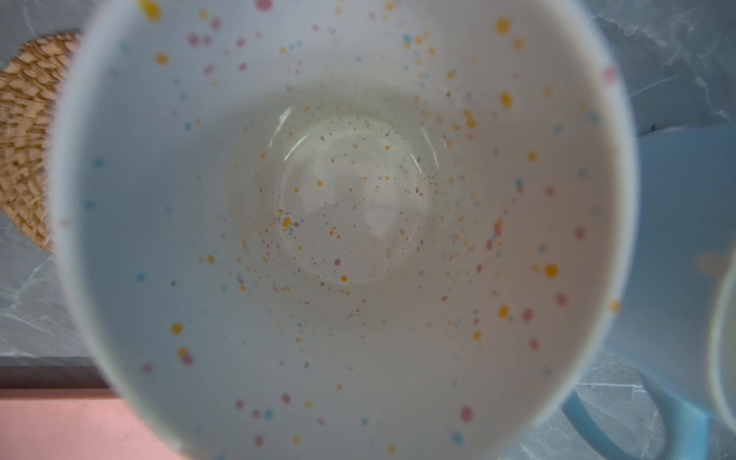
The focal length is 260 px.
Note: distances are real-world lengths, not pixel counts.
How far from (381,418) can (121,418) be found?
0.185 metres

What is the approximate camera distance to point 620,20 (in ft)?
0.524

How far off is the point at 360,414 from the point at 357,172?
0.088m

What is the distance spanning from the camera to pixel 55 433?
0.148 metres

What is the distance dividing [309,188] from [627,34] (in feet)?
0.714

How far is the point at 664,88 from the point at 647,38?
3.3 cm

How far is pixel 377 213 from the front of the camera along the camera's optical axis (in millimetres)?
123

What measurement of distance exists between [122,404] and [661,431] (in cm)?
40.7

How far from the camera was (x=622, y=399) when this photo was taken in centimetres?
20.8

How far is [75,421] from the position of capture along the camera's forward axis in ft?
0.486

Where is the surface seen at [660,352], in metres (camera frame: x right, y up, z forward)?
(0.081, -0.033, 0.070)

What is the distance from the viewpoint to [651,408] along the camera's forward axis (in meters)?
0.214

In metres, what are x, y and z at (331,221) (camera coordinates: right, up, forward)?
(-0.013, 0.000, 0.122)

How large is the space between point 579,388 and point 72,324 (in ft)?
1.119

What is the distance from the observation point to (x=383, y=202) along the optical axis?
12.3 cm

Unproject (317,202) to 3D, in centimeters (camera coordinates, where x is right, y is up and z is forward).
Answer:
(-1.9, 0.9, 12.1)

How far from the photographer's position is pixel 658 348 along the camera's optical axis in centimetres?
6.9

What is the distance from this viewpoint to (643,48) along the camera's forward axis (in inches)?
6.48
